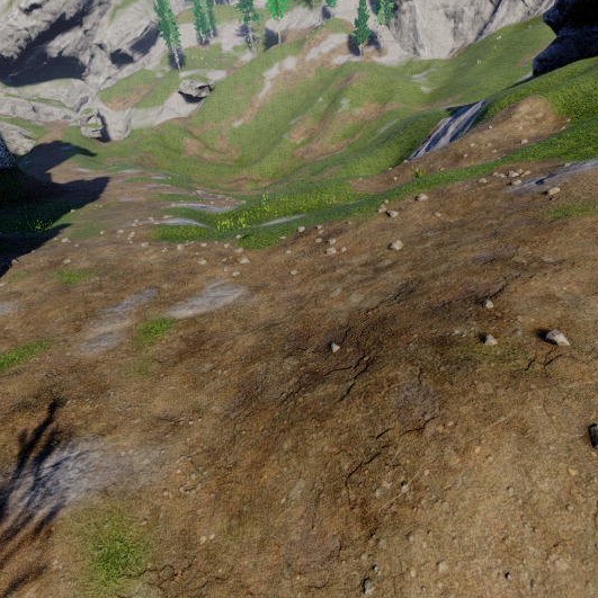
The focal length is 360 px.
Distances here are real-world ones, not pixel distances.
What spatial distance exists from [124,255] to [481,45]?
74.7m

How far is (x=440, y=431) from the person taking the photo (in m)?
4.07

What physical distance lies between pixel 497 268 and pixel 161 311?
7876 mm

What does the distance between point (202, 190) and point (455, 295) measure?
3457 cm

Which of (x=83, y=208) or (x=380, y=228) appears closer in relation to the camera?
(x=380, y=228)

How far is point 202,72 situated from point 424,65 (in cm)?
4488

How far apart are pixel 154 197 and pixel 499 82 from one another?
150 feet

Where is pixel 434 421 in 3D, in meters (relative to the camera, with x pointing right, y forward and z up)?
(1.55, 4.18, -1.40)

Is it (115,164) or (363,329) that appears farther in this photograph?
(115,164)

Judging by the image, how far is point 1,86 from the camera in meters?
76.7

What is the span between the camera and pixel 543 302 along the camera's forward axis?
16.6 ft

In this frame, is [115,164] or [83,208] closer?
[83,208]

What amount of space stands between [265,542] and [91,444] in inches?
140

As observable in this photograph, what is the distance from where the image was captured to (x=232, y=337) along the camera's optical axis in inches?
315

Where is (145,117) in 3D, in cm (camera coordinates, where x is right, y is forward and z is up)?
(-2975, 6893, 3534)

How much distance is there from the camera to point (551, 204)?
789 cm

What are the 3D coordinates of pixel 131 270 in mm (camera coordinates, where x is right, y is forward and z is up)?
(-5508, 11902, 951)

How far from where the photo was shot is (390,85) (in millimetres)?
58603

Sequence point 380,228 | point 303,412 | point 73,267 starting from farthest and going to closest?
1. point 73,267
2. point 380,228
3. point 303,412

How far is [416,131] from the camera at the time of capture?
40186 millimetres

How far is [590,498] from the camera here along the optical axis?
10.7 feet

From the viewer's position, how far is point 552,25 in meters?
26.4

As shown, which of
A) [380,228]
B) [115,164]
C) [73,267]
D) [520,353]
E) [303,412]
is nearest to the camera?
[520,353]
